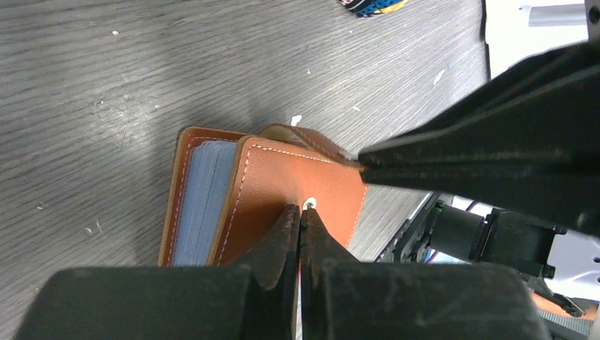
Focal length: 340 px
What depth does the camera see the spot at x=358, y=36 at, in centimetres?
20.8
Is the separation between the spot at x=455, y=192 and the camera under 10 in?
Yes.
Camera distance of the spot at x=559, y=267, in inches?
13.0
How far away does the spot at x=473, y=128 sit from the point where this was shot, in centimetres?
9.6
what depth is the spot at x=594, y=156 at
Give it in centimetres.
7.3
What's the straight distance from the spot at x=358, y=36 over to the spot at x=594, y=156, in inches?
6.3
